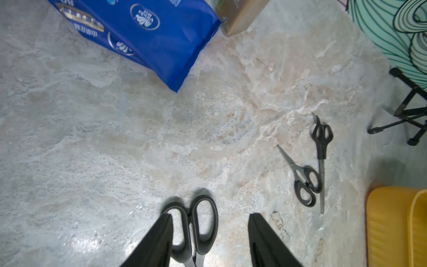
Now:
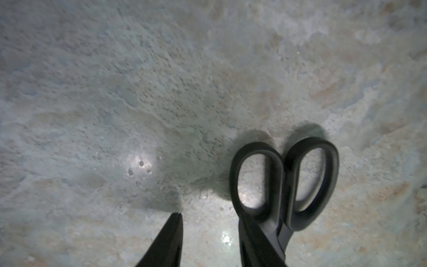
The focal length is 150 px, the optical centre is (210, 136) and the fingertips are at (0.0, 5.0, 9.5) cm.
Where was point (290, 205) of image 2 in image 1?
[196, 238]
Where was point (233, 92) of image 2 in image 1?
[157, 179]
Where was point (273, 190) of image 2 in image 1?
[185, 230]
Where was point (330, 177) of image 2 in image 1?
[215, 216]
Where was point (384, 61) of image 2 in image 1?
[227, 156]
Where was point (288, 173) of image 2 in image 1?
[190, 218]
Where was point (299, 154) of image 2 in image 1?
[195, 205]
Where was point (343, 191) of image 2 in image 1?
[230, 223]
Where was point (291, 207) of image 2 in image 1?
[196, 240]
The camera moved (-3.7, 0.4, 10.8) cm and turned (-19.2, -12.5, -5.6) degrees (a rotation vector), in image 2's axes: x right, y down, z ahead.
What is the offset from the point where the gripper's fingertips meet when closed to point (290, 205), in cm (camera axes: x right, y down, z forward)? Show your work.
Same point in image 1: (196, 238)
Lens distortion: small
Corrected for the turn = (196, 238) rotated by (19.2, 12.5, 5.6) degrees = (223, 176)
Parallax in x = 223 - 290 = -67 px
Pixels from centre = 223 - 210 = 13 px
Depth = (focal length * move right - pixels from centre * move ahead) / parallax = (150 * (-3.7) - 13 * 10.8) / (-67) = (-555 - 140.4) / (-67) = -695.4 / (-67) = 10.4 cm
Right of the camera ~ 5.6 cm
Down from the camera ~ 4.5 cm
From the fingertips = (right, down, depth) - fingertips = (5.6, 4.5, 10.4) - (0.0, 5.0, 9.5) = (5.6, -0.5, 0.9) cm
Is that point where the fingertips would close? no
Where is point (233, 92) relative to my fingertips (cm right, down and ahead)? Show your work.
Same point in image 1: (157, 179)
Lens distortion: small
Corrected for the turn = (157, 179) rotated by (19.2, 12.5, 5.6) degrees = (192, 123)
Parallax in x = 192 - 233 = -41 px
Pixels from centre = 192 - 210 = -18 px
Depth = (focal length * move right - pixels from centre * move ahead) / parallax = (150 * (-3.7) - (-18) * 10.8) / (-41) = (-555 - (-194.4)) / (-41) = -360.6 / (-41) = 8.8 cm
Right of the camera ~ 1.3 cm
Down from the camera ~ -2.4 cm
From the fingertips = (right, down, depth) - fingertips = (1.3, -2.4, 8.8) - (0.0, 5.0, 9.5) = (1.3, -7.4, -0.7) cm
Is that point where the fingertips would close? no
